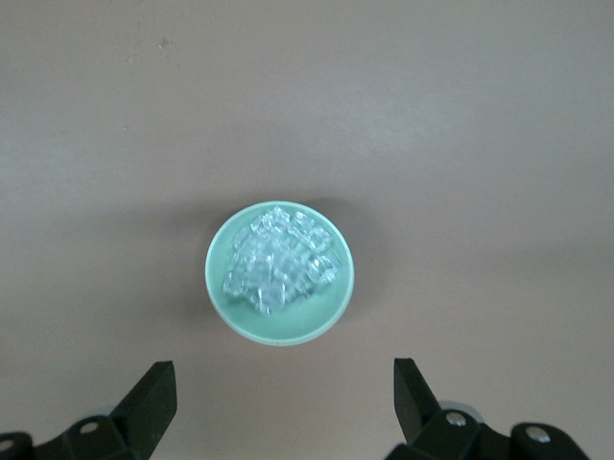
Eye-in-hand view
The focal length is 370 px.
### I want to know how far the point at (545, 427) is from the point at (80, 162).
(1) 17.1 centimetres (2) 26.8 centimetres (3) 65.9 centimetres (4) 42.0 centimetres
(4)

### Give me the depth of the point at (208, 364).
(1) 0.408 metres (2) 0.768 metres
(1)

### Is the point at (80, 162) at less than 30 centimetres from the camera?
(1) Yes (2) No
(2)

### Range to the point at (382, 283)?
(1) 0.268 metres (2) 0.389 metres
(2)

